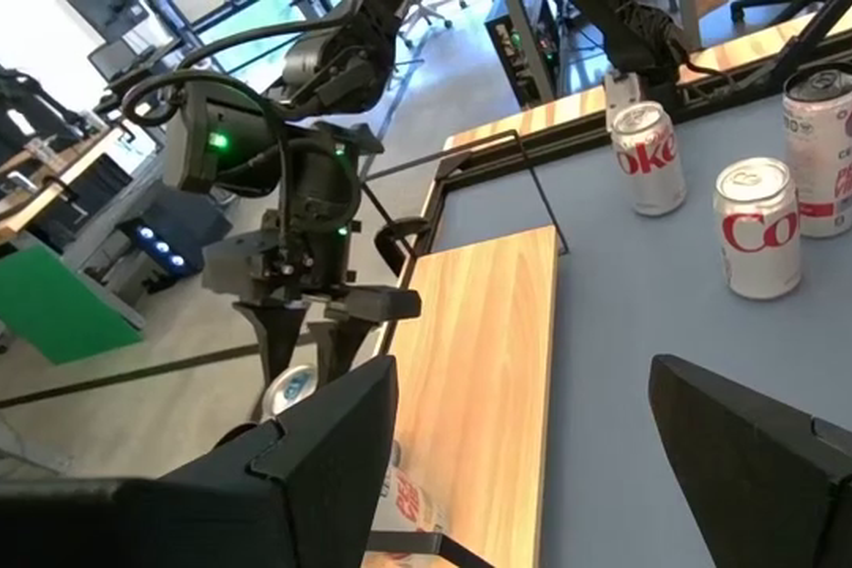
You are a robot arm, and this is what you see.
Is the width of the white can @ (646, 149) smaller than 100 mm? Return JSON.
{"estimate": true}
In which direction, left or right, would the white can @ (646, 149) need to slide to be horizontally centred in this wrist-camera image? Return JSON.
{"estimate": "left"}
